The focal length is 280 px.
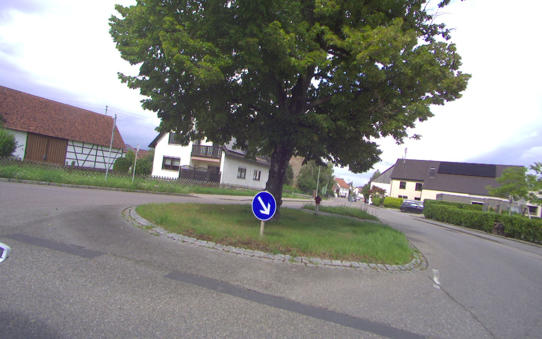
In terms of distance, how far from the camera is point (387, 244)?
7.16m

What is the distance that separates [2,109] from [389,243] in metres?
42.5

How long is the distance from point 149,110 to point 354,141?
5.63 meters

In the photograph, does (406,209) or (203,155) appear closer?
(203,155)

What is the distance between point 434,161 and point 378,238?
48307 mm

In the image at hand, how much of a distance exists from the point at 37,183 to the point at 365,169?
1408 centimetres

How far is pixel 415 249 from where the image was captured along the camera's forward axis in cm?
805

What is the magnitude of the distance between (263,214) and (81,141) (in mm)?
41459

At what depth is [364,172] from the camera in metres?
12.8

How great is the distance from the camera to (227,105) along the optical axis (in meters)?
8.71

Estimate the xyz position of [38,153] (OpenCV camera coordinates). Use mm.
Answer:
(-28452, -2762, 33947)

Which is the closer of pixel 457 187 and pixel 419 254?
pixel 419 254

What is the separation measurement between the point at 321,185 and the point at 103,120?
122 feet

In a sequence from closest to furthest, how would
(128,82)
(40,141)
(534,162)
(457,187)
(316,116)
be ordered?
(128,82) < (316,116) < (40,141) < (457,187) < (534,162)

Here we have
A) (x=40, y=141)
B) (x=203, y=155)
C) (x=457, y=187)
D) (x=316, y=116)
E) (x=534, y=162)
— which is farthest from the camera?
(x=534, y=162)

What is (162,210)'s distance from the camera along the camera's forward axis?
326 inches

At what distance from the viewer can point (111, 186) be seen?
13.7 m

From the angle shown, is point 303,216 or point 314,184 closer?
point 303,216

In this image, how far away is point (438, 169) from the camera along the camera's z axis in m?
46.1

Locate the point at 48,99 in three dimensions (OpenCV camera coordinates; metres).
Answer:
(-30.29, -10.12, 37.68)

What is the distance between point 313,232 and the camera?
803cm

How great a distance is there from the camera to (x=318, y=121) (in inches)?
299

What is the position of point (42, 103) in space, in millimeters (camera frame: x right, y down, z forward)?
(-30046, -9210, 36361)
